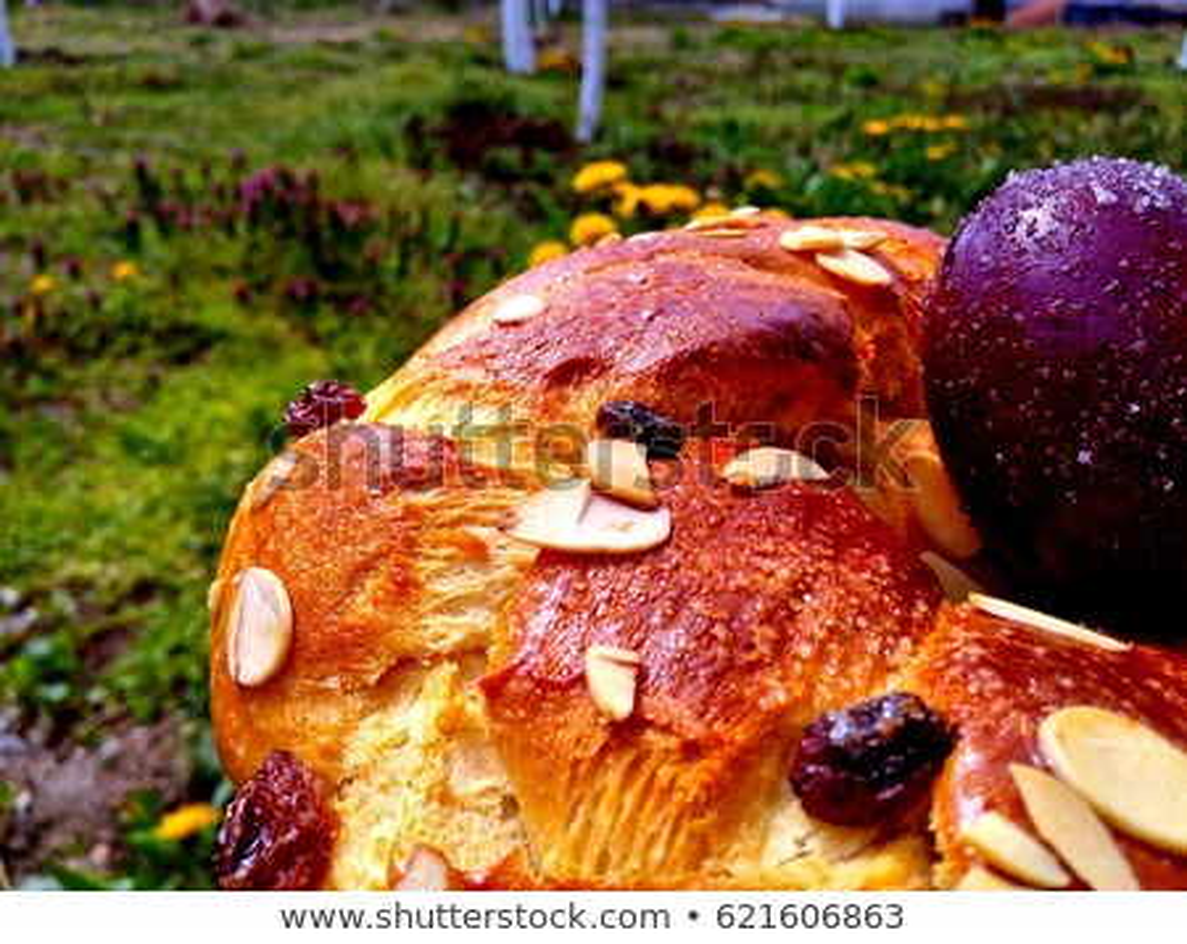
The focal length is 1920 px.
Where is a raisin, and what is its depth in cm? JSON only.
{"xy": [871, 760], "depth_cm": 19.5}
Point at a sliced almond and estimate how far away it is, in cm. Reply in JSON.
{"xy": [586, 523], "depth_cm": 22.0}
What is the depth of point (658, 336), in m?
0.24
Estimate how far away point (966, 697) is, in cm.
19.9
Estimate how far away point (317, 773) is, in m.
0.22
